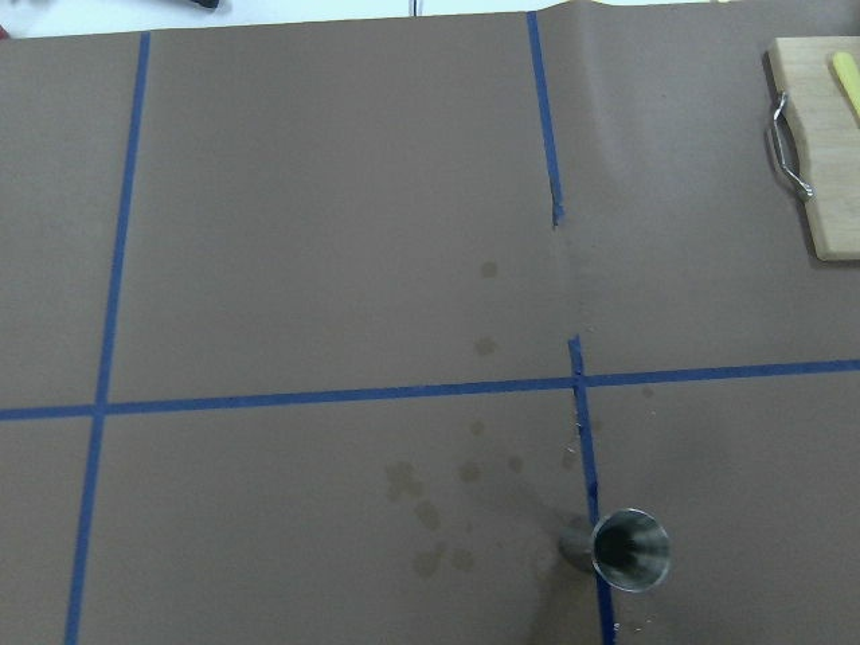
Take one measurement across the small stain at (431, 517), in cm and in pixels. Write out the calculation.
Physical size ≈ 2.5 cm
Edges: (419, 502), (439, 527)
Apparent size = √((439 - 419)² + (527 - 502)²) = 32 px
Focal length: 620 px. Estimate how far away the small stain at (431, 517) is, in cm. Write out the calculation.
Depth = focal length × physical size / apparent size = 620 × 2.5 / 32 = 48.4 cm
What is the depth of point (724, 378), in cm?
53.2
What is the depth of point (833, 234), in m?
0.552
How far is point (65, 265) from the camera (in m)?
0.563
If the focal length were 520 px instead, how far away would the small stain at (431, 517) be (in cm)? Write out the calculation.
Depth = focal length × physical size / apparent size = 520 × 2.5 / 32 = 40.6 cm
